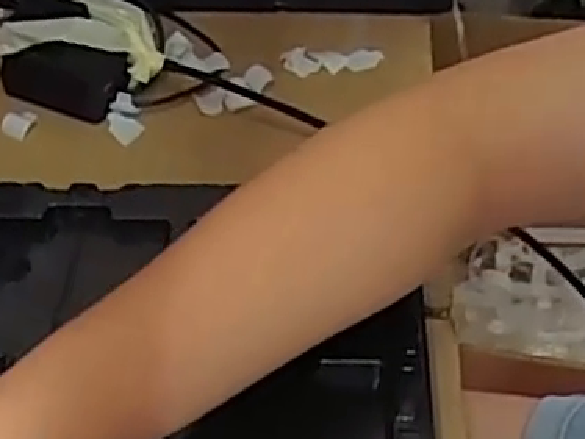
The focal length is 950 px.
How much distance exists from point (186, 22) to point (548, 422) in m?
0.35

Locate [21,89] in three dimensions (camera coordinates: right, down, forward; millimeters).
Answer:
(-173, -83, 597)

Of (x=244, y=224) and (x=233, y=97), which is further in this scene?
(x=233, y=97)

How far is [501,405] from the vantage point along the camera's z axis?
59.7 cm

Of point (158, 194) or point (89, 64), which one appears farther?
point (89, 64)

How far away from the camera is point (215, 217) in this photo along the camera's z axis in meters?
0.35

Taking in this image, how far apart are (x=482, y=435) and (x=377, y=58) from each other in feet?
0.81

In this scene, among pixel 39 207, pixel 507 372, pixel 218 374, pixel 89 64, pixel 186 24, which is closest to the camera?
pixel 218 374

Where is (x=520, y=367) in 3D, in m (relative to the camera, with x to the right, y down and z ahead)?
(0.187, 0.122, 0.790)

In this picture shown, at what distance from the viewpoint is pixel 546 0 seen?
159.9 centimetres

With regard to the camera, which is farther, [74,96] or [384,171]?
[74,96]

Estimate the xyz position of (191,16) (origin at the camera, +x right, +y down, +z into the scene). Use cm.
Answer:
(-7.0, -14.1, 65.2)

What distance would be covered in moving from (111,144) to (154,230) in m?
0.14

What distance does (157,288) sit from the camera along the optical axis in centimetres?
33.4

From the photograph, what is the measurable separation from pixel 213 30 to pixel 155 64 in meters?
0.08

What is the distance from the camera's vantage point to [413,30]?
2.088 feet

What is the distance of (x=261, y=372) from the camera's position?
0.36 meters

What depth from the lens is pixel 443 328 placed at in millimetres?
503

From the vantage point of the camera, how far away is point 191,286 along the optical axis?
0.34 meters

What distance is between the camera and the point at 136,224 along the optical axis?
474 mm

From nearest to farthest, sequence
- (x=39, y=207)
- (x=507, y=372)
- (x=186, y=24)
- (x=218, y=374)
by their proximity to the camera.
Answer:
1. (x=218, y=374)
2. (x=39, y=207)
3. (x=186, y=24)
4. (x=507, y=372)

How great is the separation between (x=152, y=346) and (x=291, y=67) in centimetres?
33.3

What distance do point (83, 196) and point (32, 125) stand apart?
13.4cm
